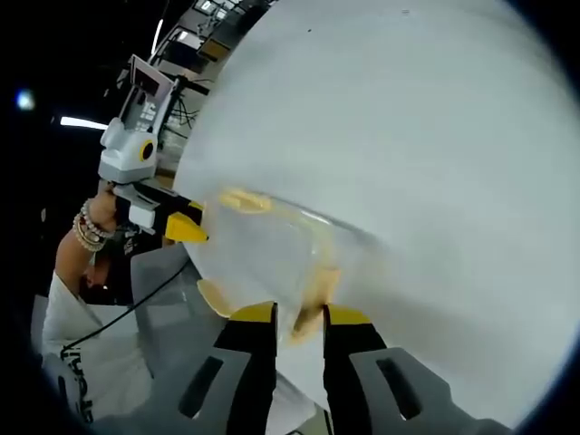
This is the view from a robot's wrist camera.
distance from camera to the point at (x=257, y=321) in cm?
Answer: 8.4 cm
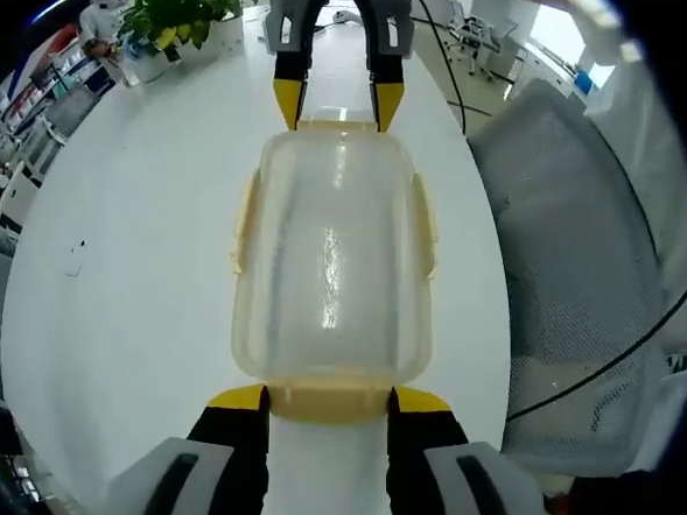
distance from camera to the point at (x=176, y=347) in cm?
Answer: 18.7 cm
